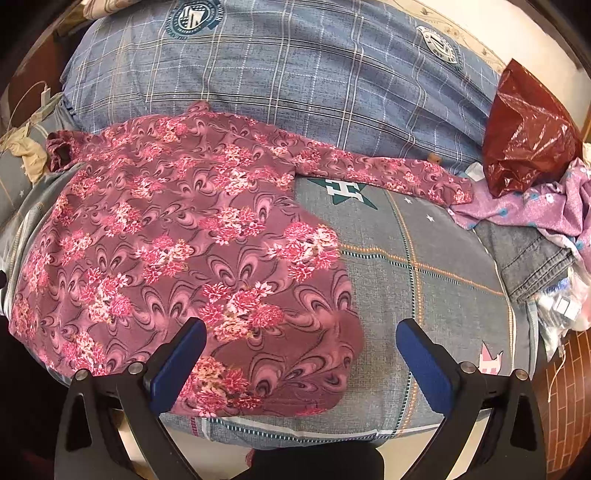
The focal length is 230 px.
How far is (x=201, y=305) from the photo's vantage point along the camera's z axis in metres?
0.186

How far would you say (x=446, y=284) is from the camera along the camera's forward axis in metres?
0.272

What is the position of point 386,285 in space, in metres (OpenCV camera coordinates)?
(0.104, 0.042, 0.253)

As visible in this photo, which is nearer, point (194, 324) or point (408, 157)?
point (194, 324)

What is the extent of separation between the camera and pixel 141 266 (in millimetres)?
194

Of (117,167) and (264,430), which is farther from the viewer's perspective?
(117,167)

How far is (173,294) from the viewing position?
188 millimetres

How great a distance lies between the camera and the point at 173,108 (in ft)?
1.194

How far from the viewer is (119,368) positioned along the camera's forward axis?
0.126 m

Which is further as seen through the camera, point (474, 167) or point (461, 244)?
point (474, 167)

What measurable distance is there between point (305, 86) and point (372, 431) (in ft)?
1.768

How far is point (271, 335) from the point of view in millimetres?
166

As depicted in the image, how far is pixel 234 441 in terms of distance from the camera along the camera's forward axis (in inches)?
5.39

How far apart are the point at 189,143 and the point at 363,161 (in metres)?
0.333

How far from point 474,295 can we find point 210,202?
16.02 inches

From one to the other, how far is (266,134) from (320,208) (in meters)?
0.219

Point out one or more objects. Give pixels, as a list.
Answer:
- red plastic bag (528, 137)

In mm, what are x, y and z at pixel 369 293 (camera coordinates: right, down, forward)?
(79, 49, 243)
